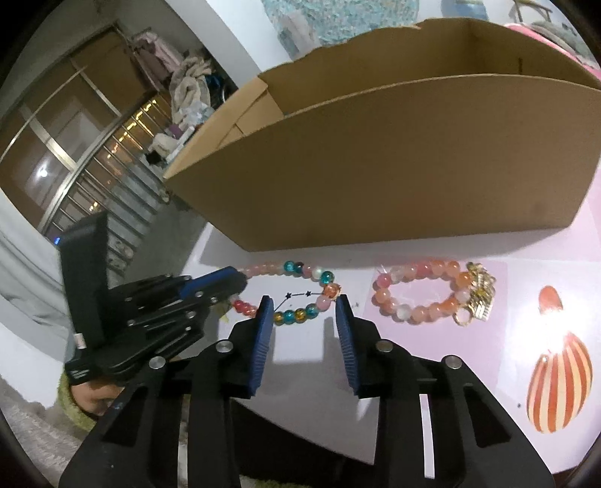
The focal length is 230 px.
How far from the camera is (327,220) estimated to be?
0.390 feet

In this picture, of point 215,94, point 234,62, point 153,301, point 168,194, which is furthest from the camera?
point 168,194

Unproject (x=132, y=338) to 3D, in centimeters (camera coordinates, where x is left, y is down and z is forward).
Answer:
(11.3, 6.1, 10.6)

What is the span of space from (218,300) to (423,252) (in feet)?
0.51

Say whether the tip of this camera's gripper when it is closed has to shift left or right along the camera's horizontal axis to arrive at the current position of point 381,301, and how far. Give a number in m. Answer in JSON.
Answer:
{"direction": "right", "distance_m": 0.040}

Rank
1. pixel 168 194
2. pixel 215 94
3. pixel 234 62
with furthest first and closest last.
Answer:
pixel 168 194, pixel 215 94, pixel 234 62

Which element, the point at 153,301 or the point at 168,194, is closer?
the point at 153,301

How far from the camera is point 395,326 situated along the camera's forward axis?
0.11m

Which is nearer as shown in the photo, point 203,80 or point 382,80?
point 382,80

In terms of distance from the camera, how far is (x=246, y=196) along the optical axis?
0.373 feet

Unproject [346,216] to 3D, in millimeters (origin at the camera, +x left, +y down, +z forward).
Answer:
(-19, -13, 113)

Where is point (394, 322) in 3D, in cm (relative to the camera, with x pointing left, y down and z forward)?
(-4.6, 4.2, 11.2)

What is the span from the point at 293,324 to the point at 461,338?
0.10 meters

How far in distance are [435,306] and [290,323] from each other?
9.0 cm

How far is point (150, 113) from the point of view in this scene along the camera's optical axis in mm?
1678

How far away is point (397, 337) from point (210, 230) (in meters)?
0.23

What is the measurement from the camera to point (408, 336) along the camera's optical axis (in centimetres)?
10.4

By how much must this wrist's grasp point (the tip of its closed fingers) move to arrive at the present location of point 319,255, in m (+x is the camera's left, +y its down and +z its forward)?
(-0.006, -0.028, 0.032)

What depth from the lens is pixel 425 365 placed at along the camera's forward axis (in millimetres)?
66

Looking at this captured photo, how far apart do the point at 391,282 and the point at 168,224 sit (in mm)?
2002

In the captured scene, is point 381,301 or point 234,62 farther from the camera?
point 234,62

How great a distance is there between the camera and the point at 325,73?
8.49 inches

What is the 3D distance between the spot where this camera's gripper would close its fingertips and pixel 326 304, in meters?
0.01

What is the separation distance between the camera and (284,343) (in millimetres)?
138

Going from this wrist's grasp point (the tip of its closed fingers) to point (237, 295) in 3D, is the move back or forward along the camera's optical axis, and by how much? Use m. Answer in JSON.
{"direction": "forward", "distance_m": 0.051}

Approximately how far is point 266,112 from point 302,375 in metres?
0.28

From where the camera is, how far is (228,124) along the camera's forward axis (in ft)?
0.68
